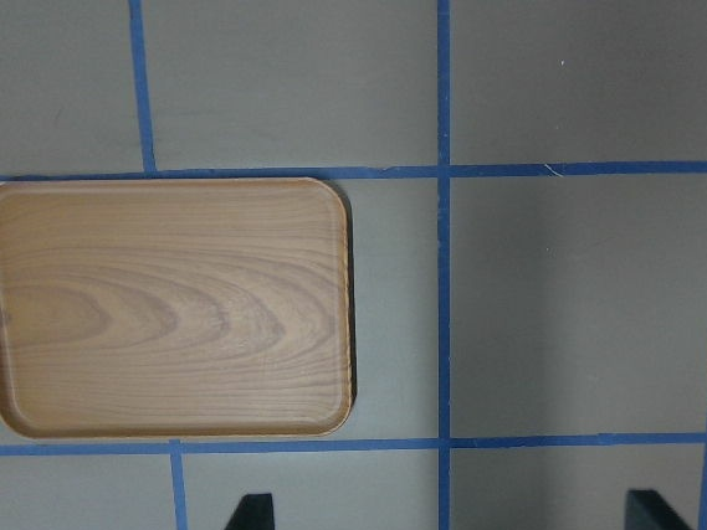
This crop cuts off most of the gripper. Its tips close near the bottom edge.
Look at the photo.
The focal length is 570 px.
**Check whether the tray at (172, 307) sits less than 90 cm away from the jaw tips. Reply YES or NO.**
YES

